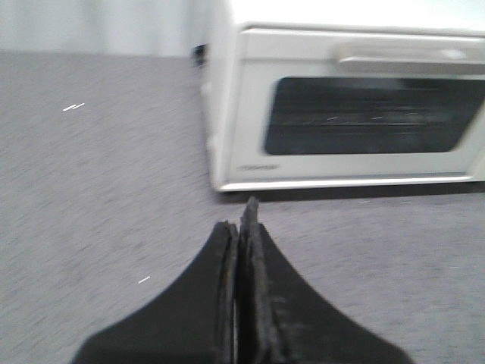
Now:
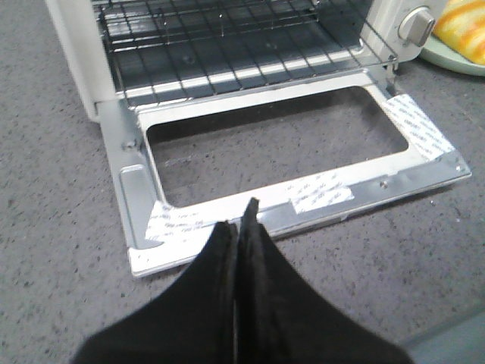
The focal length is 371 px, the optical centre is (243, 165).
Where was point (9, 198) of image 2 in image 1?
[141, 240]
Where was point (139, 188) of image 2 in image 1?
hidden
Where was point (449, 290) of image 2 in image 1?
out of view
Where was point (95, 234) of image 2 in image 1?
hidden
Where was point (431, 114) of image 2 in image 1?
out of view
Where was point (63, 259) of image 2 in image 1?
hidden
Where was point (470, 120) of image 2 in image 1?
out of view
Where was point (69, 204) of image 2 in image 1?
[187, 254]
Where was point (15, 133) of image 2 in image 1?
[150, 188]
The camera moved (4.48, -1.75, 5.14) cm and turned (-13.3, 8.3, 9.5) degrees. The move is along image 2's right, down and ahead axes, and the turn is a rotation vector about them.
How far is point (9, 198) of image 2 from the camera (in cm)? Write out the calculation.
Same point in image 1: (141, 240)
Lens distortion: small
Corrected for the turn = (141, 240) rotated by (13.3, -8.3, -9.5) degrees = (91, 175)
Shift in x = 91 - 9 = 82 px
Pixels from centre = 91 - 243 = -152 px
Depth = (focal length * move right - pixels from centre * move ahead) / shift = (371 * 4.48 - (-152) * 5.14) / 82 = (1662.08 - (-781.28)) / 82 = 2443.36 / 82 = 29.8 cm
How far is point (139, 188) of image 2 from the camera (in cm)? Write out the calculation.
Same point in image 1: hidden, so can't triangulate
Depth ≈ 27.8 cm
